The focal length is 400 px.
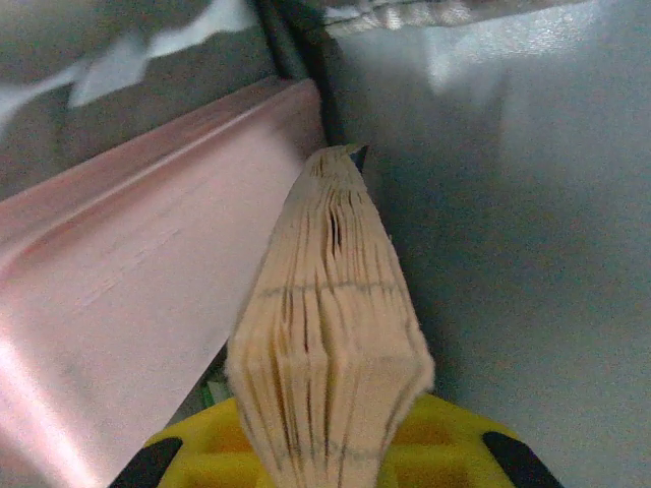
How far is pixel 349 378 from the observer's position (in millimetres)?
52

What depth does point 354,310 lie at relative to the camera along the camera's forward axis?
0.06m

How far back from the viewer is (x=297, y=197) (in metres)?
0.08

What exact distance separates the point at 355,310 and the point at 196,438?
33mm

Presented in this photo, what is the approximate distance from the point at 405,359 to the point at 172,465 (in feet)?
0.12

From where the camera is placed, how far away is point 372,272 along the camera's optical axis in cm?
6.4

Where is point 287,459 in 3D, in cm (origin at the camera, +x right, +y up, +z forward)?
(-0.5, -2.9, 5.3)

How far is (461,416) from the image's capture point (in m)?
0.07

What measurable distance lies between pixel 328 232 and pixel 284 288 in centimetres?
1.4

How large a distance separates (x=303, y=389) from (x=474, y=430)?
0.03 meters

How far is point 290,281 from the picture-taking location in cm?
6.3

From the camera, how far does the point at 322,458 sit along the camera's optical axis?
0.174 feet

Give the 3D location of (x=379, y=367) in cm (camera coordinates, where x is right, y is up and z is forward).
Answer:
(0.7, -1.7, 5.2)

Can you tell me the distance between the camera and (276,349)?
0.177 ft

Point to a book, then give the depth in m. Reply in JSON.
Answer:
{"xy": [331, 336], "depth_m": 0.056}
